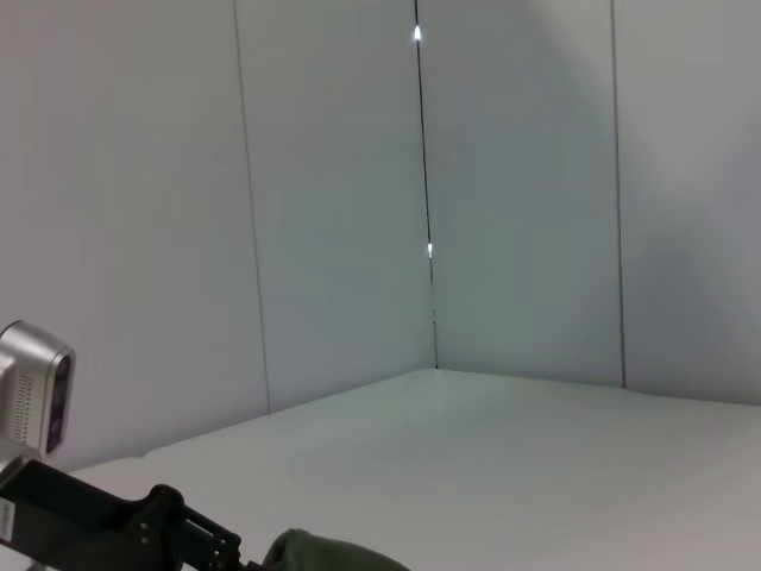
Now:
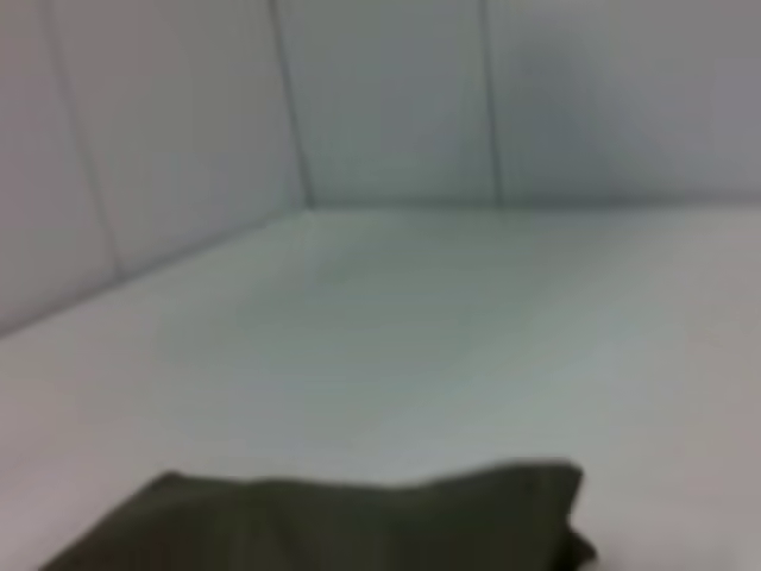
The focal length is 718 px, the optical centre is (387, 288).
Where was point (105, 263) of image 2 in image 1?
[257, 393]
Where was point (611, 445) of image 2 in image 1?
out of view
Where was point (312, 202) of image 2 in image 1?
[437, 364]
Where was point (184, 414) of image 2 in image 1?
[332, 530]
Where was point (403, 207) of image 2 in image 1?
[528, 378]
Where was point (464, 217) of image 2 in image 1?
[588, 394]
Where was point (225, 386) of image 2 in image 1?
[367, 511]
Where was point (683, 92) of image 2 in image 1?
out of view
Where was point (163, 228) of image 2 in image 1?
[309, 369]
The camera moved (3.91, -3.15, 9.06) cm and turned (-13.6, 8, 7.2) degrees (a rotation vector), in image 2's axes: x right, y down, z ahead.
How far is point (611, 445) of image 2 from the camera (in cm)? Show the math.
In image 1: out of view, so can't triangulate
Estimated depth: about 44.1 cm
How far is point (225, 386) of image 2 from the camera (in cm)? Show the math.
In image 1: (367, 511)
Lens distortion: small
Without the rotation = (367, 511) rotated by (13.6, -8, -7.2) degrees = (285, 342)
Parallax in x = 285 - 225 = 60 px
Pixels from centre = 285 - 387 = -102 px
Depth = (focal length * move right - pixels from centre * move ahead) / parallax = (718 * 3.91 - (-102) * 9.06) / 60 = (2807.38 - (-924.12)) / 60 = 3731.5 / 60 = 62.2 cm
